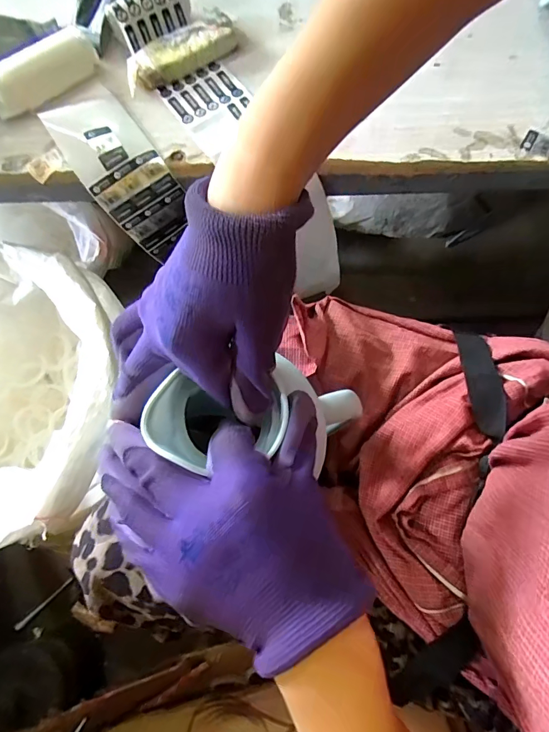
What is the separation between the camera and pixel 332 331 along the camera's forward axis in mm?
470

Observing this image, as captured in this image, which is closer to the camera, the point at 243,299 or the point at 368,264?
the point at 243,299

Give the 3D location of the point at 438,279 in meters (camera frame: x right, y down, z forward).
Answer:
(0.478, -0.252, 1.175)

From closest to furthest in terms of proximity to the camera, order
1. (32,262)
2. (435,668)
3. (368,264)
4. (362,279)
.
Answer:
(435,668), (32,262), (362,279), (368,264)

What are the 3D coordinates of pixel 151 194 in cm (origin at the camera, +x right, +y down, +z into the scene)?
(-15.7, -22.0, 51.5)

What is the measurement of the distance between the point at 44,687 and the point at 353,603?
27.38 inches

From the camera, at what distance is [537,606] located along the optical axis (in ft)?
0.664

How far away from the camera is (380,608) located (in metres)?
0.401

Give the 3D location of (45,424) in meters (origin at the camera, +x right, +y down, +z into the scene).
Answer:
(-0.372, 0.096, 0.656)

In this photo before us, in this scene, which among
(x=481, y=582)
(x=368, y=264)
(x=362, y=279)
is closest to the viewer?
(x=481, y=582)

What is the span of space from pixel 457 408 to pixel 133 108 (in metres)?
0.538

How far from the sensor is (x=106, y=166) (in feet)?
1.615

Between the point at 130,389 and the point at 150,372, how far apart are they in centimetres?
1.9

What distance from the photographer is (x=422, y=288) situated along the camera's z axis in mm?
978

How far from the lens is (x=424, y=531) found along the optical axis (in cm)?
38.7

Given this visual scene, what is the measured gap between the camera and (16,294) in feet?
1.890

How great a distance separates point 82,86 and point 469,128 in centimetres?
50.0

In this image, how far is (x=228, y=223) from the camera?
0.589 ft

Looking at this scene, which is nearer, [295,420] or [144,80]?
[295,420]

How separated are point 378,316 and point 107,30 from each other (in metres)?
0.529

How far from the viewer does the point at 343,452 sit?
47.5 centimetres

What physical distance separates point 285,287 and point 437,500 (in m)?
0.289

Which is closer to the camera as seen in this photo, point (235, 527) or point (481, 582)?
point (235, 527)
